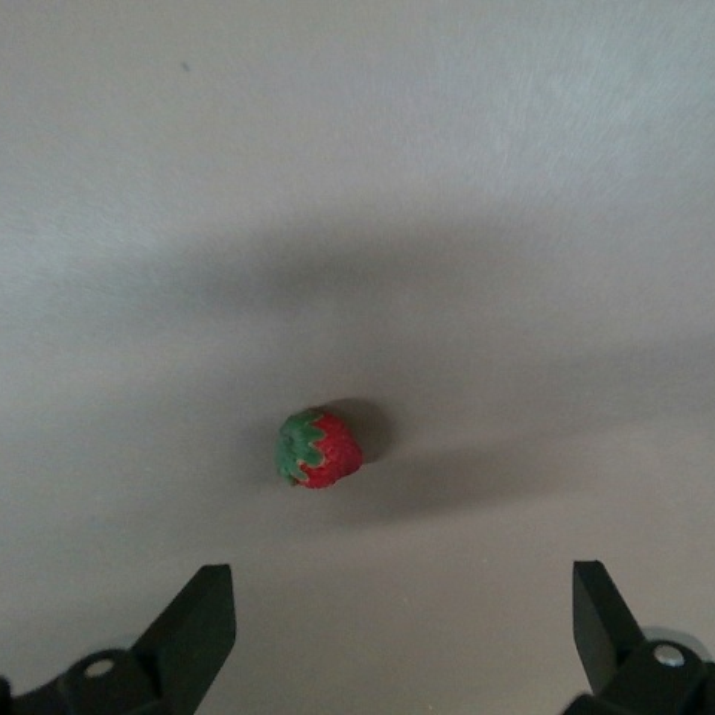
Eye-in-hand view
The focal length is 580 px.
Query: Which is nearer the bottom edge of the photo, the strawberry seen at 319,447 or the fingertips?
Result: The fingertips.
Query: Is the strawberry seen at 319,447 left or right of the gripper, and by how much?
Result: 0.036 metres to the left.
